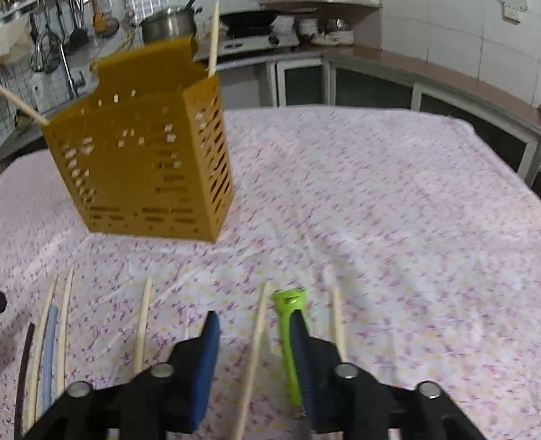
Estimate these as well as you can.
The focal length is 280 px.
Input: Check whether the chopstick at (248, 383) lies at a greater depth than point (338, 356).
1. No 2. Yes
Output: 2. Yes
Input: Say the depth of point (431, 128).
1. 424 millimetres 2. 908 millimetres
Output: 1. 424 millimetres
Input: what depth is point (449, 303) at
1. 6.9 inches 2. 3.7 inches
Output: 1. 6.9 inches
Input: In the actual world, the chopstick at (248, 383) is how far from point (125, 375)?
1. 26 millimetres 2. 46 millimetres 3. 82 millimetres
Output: 3. 82 millimetres
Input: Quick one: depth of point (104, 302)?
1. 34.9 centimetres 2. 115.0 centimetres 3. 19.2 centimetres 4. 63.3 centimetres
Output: 3. 19.2 centimetres
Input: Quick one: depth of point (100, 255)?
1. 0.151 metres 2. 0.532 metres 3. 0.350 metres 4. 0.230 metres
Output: 4. 0.230 metres
